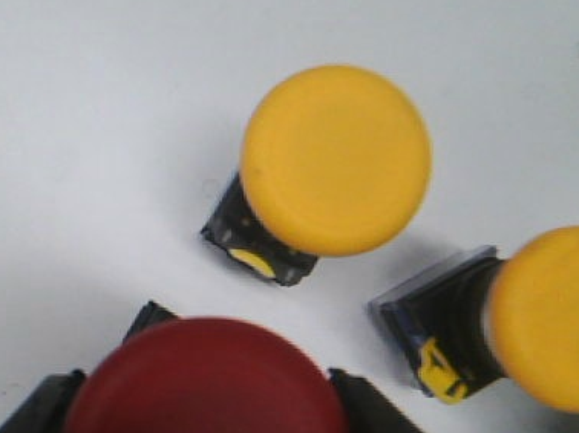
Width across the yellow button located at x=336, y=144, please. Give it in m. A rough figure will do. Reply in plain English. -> The real width of the yellow button located at x=336, y=144 is roughly 0.04 m.
